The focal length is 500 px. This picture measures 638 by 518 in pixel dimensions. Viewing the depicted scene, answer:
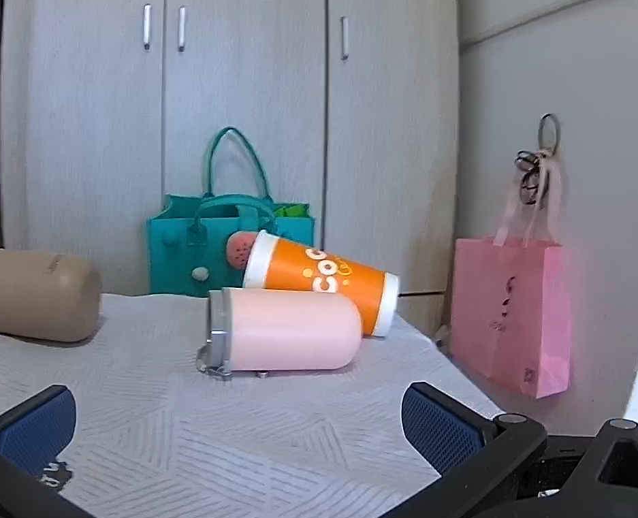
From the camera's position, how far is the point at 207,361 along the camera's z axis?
1.209ft

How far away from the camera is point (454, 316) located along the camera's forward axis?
110.1cm

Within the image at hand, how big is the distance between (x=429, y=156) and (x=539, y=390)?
627 mm

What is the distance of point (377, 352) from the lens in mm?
434

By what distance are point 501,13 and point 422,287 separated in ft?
2.30

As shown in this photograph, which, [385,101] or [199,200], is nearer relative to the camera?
[199,200]

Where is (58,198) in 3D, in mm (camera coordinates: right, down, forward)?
(-536, -131, 948)

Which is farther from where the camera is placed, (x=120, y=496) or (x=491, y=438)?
(x=120, y=496)

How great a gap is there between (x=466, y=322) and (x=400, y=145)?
433 millimetres

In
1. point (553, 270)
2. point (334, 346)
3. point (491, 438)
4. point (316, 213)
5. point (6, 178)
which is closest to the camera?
point (491, 438)

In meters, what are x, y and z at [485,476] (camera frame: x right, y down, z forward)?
(0.028, 0.034, 0.073)

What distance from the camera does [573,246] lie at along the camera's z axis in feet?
2.76

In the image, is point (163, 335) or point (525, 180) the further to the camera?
point (525, 180)

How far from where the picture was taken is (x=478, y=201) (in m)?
1.19

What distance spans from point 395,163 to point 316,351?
876 millimetres

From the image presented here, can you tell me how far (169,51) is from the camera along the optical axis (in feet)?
3.15

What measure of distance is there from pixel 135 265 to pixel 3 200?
323mm

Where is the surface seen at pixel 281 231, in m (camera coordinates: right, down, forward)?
(-0.065, -0.048, 0.886)

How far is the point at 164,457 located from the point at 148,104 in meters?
0.88

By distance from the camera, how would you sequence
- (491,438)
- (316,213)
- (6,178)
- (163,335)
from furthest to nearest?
(316,213)
(6,178)
(163,335)
(491,438)

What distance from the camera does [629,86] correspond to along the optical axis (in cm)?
67.5

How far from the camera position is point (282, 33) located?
3.371 ft
